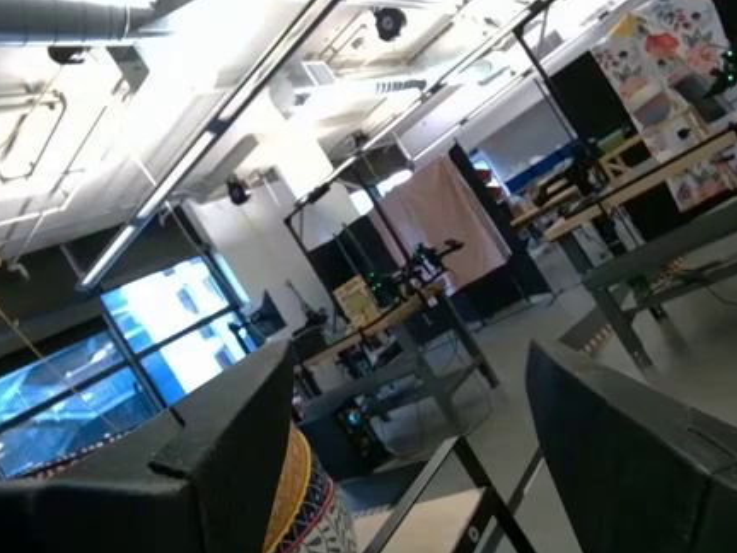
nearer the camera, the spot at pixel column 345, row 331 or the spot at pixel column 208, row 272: The spot at pixel column 345, row 331.
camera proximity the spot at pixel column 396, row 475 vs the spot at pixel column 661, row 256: The spot at pixel column 661, row 256.
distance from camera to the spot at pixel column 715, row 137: 2.27 m.
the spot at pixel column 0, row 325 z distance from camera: 4.77 m.
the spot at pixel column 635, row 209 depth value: 2.75 m.
